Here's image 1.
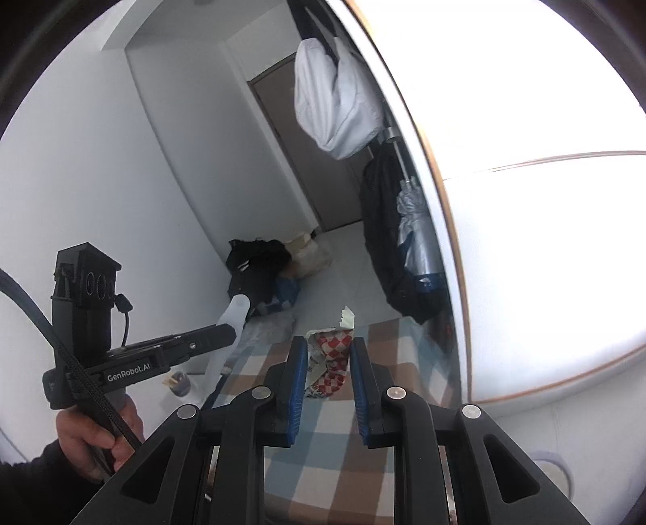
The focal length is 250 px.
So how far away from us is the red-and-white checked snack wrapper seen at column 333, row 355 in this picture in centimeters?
11.7 cm.
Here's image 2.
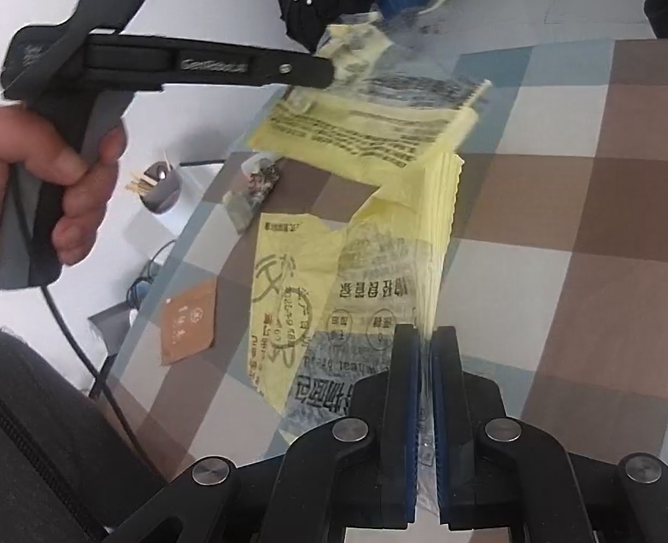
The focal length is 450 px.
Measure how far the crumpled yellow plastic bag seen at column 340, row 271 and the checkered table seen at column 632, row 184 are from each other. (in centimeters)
15.9 cm.
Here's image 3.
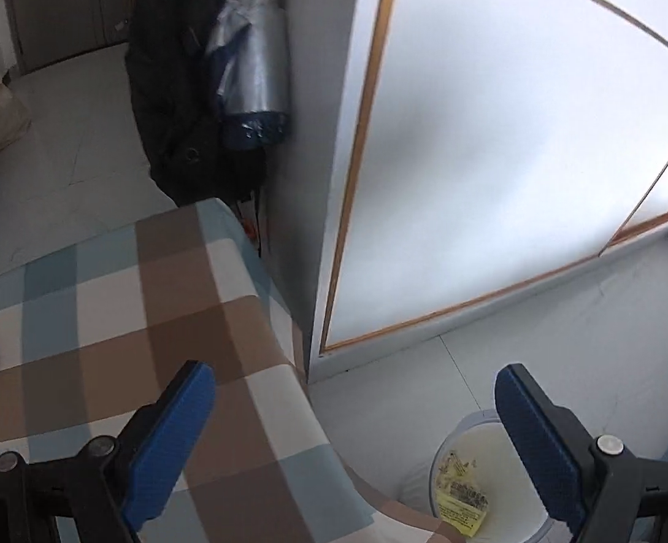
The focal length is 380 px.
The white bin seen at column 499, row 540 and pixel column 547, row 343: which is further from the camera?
Pixel column 547, row 343.
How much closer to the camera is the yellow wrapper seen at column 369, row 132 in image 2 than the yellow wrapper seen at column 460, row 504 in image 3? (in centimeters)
29.4 cm.
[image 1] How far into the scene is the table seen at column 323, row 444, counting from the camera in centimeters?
32.6 cm.
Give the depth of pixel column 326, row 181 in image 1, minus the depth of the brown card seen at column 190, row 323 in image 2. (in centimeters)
221.3 cm.
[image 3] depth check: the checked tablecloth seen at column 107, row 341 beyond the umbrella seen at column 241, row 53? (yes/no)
No.
